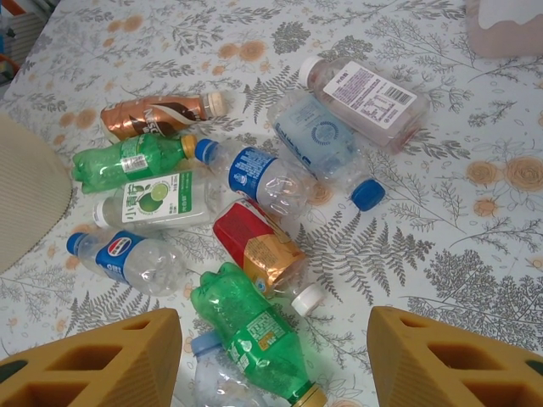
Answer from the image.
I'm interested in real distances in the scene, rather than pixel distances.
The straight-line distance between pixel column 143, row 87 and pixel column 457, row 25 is 0.459 m.
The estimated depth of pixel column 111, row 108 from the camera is 0.445 m.
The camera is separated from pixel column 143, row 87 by 0.534 m.
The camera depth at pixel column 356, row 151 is 0.343 m.
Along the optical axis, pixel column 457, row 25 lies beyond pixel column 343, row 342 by 0.093 m.
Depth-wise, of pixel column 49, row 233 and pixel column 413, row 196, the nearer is pixel column 413, row 196.
